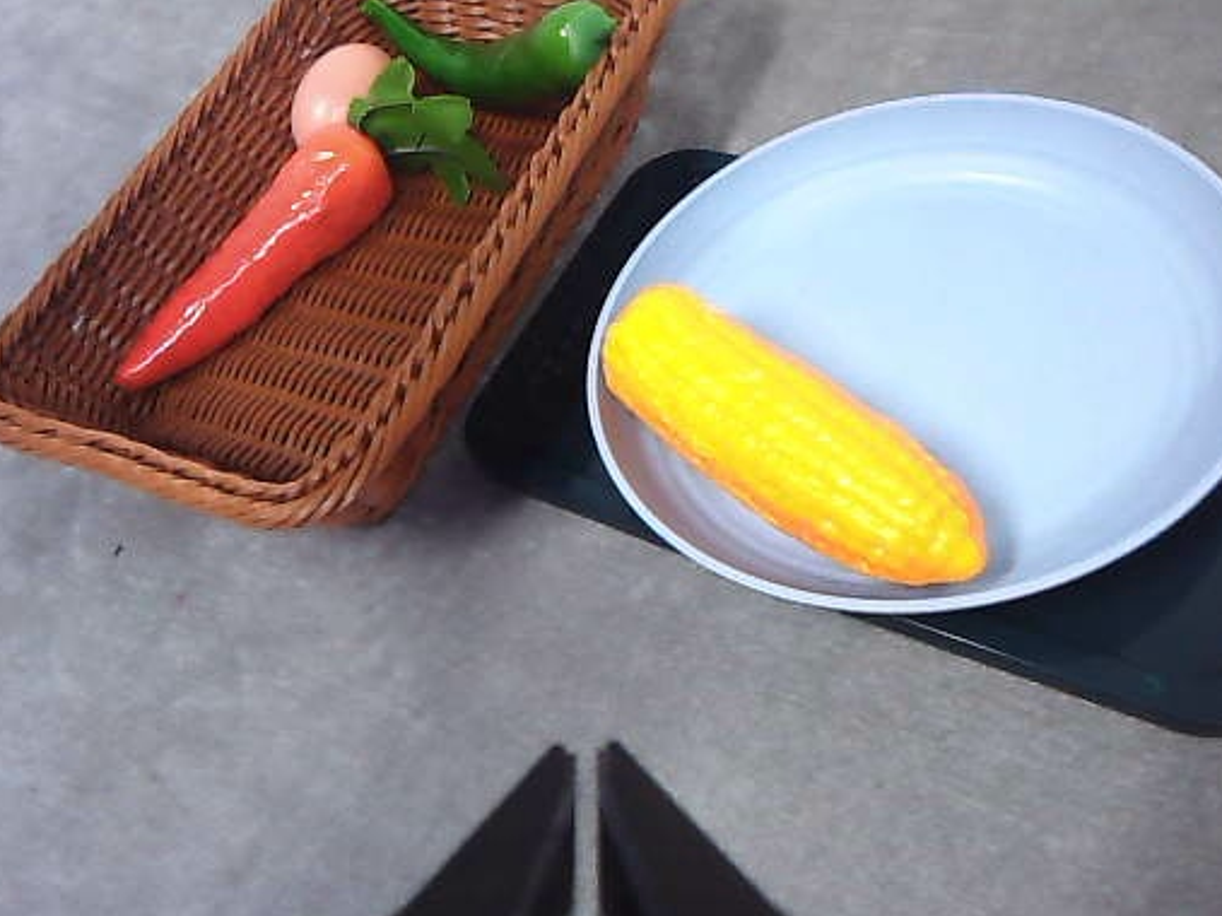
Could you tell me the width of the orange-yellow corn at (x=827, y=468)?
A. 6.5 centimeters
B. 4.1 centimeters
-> B
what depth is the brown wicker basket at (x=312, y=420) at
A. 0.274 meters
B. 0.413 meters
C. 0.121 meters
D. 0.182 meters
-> B
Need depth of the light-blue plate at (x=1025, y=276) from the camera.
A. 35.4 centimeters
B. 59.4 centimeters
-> A
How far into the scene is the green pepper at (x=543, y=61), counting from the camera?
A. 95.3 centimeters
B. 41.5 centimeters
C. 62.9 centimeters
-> B
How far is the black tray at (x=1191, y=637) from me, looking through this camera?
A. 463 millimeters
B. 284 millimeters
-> B
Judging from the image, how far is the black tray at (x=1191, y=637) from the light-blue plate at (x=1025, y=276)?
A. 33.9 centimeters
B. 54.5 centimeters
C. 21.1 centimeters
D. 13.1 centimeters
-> D
